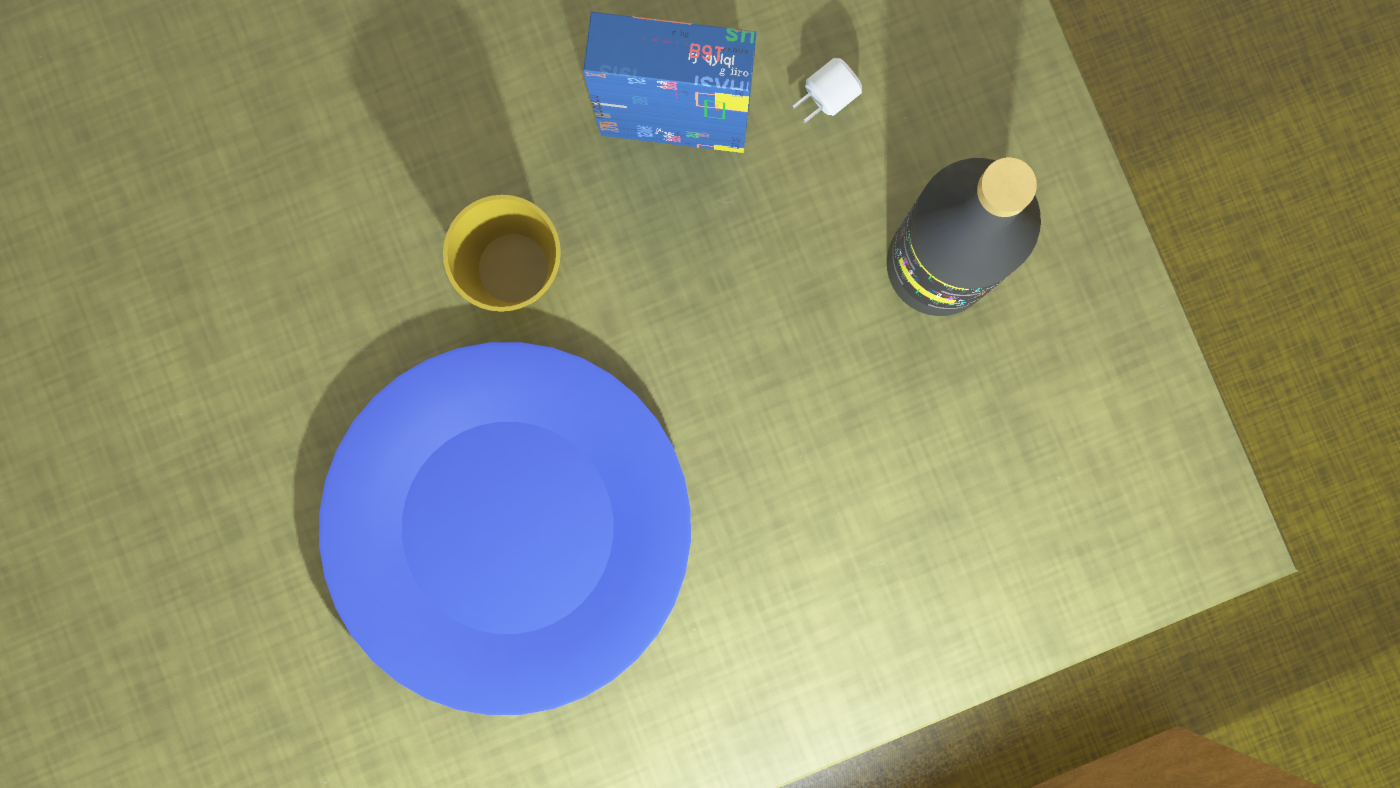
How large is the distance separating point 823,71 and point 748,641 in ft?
1.32

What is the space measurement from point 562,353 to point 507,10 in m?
0.25

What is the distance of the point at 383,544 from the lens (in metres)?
1.29

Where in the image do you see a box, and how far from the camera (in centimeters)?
[669,81], 113.0 centimeters

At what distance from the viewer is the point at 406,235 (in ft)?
4.31

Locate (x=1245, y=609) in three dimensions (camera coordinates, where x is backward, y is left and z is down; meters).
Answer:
(-1.971, -0.582, 0.230)

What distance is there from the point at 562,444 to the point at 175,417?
0.900 ft

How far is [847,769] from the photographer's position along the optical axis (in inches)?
77.20

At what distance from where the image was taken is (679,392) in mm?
1304

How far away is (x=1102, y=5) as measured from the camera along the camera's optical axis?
201.9 cm

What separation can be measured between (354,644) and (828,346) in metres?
0.39

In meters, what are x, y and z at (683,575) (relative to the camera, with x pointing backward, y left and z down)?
(-1.275, 0.011, 0.125)

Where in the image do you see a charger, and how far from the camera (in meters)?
[832,88], 1.292 meters

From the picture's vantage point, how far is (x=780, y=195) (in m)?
1.31

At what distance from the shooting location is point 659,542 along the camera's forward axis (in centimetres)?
128.3

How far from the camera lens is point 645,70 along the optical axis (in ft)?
3.71
